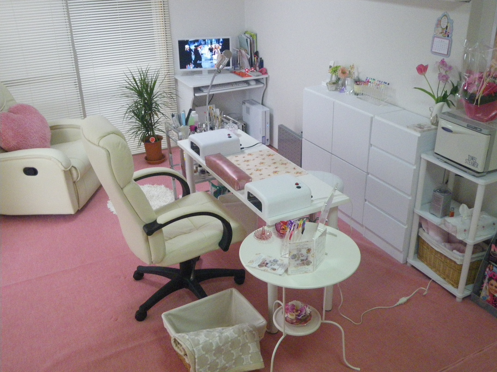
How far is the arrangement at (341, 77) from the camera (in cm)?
360.2
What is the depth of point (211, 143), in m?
2.959
